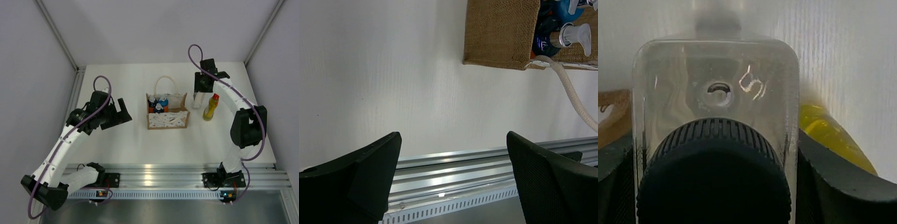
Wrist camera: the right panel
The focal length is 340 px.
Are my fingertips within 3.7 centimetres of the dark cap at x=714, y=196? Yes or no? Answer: No.
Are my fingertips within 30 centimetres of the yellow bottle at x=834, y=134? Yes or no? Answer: Yes.
